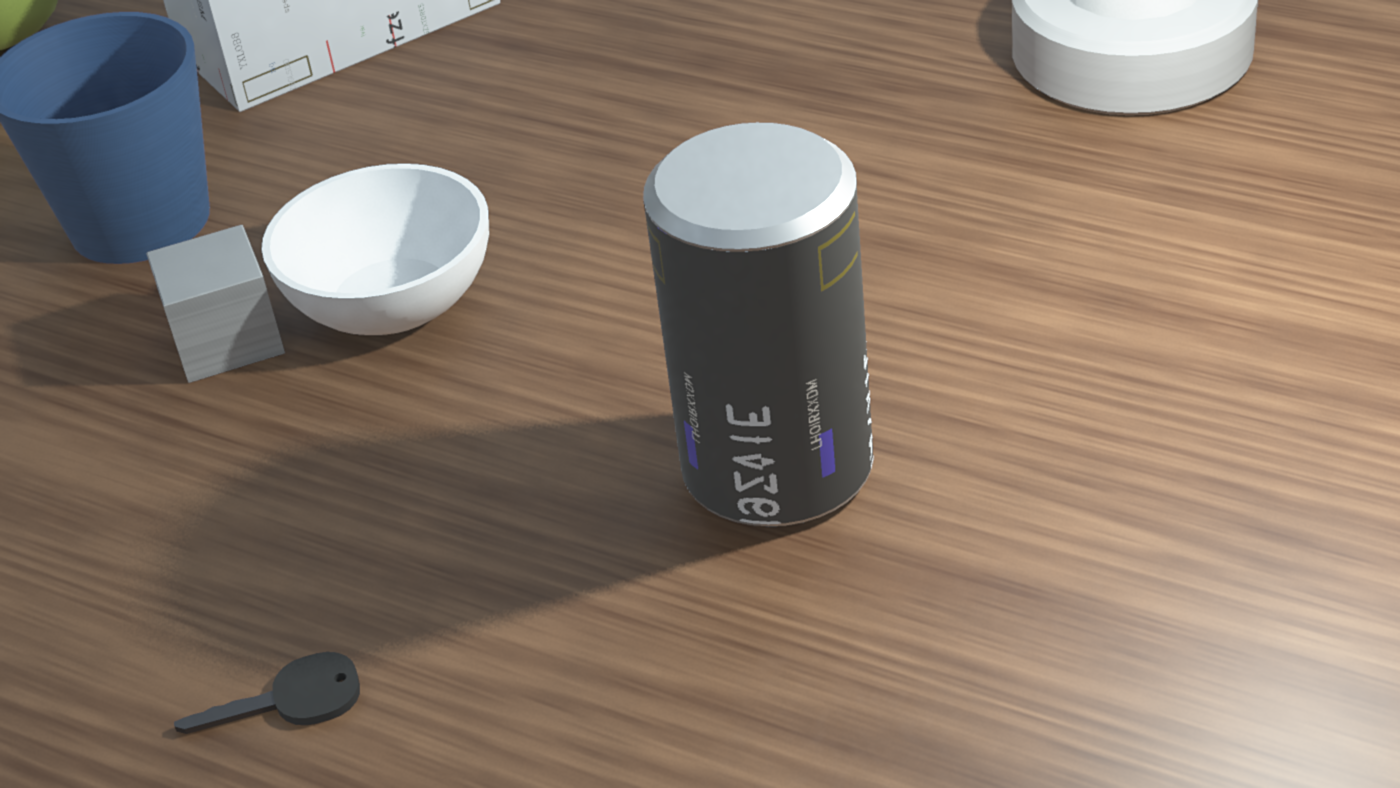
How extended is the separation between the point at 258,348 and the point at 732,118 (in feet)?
0.753

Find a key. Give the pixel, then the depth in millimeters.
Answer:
(292, 695), 673 millimeters

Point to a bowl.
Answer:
(379, 247)

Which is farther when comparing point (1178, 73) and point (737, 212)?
point (1178, 73)

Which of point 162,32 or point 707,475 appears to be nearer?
point 707,475

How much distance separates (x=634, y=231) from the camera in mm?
853

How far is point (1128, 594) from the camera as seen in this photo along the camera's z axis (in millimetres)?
676

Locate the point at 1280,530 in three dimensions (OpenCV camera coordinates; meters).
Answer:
(0.187, 0.044, 0.691)

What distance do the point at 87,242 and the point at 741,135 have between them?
32.3cm

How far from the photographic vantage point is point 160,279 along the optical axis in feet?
2.607

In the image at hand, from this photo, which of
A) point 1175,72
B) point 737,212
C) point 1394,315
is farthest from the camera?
point 1175,72

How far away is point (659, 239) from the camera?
0.654m

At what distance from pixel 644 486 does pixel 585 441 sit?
0.110ft

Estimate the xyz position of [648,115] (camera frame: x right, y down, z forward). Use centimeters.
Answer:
(-2.2, -11.9, 91.8)

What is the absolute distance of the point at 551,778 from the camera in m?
0.641

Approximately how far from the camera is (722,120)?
909mm

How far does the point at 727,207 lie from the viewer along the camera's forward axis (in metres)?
0.647

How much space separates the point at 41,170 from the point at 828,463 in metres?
0.349

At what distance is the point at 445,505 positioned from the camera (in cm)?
73.9
